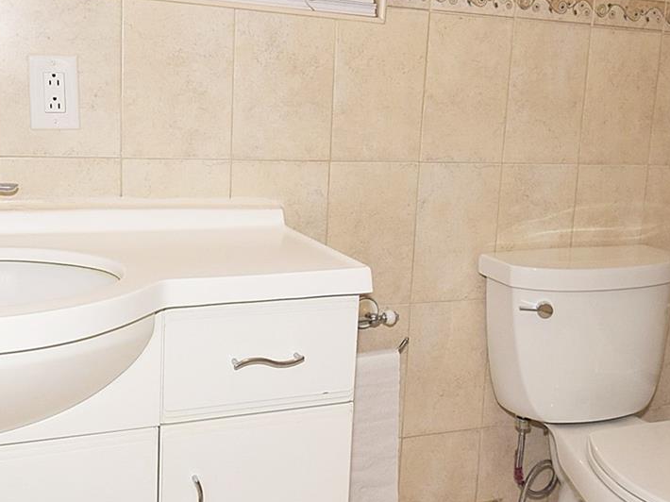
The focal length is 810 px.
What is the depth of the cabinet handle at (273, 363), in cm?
120.4
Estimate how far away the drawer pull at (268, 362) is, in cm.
120.4
